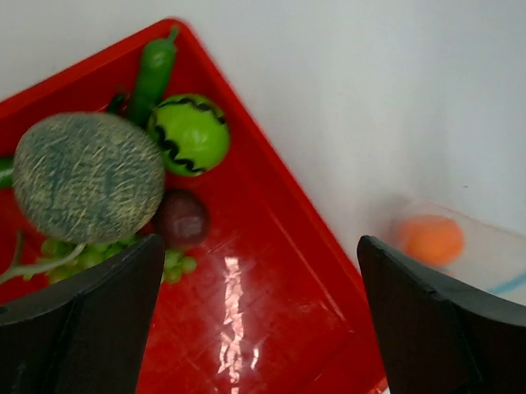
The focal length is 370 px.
How far forward along the approach axis does the netted melon sit relative to the gripper's fingertips? No need to be exact. Tell me briefly.
=> 10 centimeters in the pointing direction.
The cucumber — how far ahead of the fingertips along the approach axis? No need to be exact. Tell me briefly.
=> Estimated 23 centimeters.
Is the dark purple fruit less than 10 centimeters from where the fingers end?
=> Nope
Suppose you drive the end effector forward by 40 centimeters. Would you still come up short of the green striped ball?
=> Nope
Compute the lateral displacement of the cucumber from the center of the fingertips. No need to be exact. Tell me briefly.
=> From here, 11 centimeters left.
How far do I need to slide sideways to line up with the green striped ball? No need to be exact. Tell me briefly.
=> 7 centimeters left, approximately.
does the tool need to go right to center on the netted melon
=> Nope
